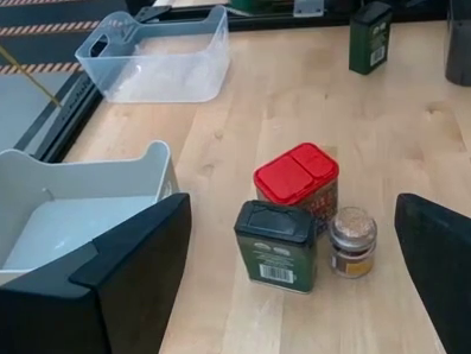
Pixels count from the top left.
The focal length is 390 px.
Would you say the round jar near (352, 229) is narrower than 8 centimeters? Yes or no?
yes
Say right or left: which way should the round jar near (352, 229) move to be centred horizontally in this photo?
left
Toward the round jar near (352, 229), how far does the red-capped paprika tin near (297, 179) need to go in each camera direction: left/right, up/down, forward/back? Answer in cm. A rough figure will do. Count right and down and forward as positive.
(4, 4, -2)
